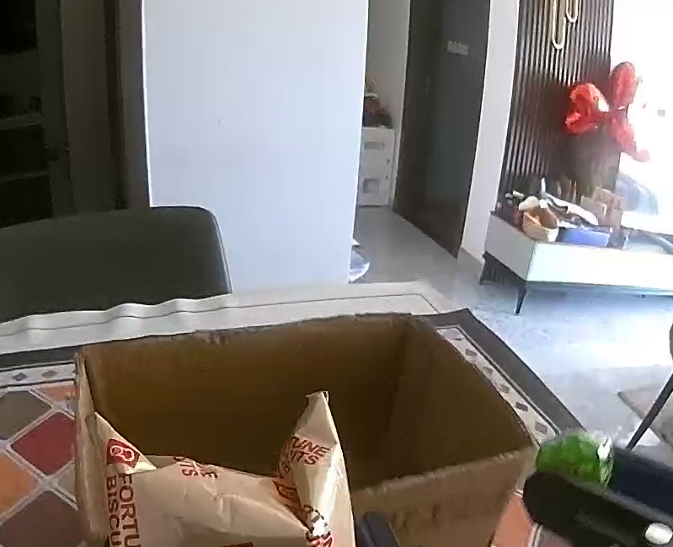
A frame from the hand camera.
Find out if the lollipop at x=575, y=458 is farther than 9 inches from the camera no
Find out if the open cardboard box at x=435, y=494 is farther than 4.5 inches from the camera yes
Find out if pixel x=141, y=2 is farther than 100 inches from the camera no
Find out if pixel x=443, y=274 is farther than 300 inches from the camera no
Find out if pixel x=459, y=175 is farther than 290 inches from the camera no
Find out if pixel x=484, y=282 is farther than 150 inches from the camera no
